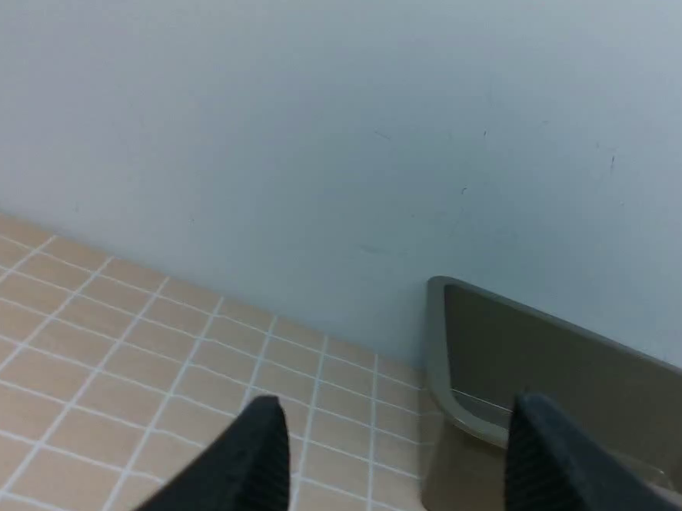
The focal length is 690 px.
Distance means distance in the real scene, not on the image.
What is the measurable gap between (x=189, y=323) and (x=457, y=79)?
0.282 metres

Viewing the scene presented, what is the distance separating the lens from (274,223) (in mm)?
595

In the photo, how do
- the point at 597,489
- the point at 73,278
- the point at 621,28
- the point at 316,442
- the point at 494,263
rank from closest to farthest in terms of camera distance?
the point at 597,489, the point at 316,442, the point at 621,28, the point at 73,278, the point at 494,263

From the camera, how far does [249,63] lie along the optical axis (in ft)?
1.794

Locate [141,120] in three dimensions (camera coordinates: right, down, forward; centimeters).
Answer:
(-15.9, -10.8, 57.2)

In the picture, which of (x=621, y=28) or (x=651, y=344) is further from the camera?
(x=651, y=344)

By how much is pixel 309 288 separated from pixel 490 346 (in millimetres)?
166

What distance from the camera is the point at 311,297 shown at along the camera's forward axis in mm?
616

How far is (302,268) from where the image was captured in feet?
1.991

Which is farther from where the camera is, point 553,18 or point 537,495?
point 553,18

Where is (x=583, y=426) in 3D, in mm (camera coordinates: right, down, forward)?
(216, 153, 605)

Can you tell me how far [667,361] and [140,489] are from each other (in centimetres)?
46.6

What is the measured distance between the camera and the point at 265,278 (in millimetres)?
613

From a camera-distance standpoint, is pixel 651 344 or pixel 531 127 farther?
pixel 651 344

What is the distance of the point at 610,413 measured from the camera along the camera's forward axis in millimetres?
601

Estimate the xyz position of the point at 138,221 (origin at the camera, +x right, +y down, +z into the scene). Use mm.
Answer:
(-172, -29, 606)

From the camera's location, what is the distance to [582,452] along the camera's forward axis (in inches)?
3.59

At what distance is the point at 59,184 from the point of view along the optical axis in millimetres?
600

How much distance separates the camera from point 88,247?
59.7cm

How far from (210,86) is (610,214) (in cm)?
34.1

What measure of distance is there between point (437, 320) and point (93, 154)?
0.313m

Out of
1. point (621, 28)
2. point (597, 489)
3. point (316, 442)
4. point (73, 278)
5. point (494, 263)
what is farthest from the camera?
point (494, 263)

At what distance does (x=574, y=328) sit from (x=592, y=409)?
0.077 metres
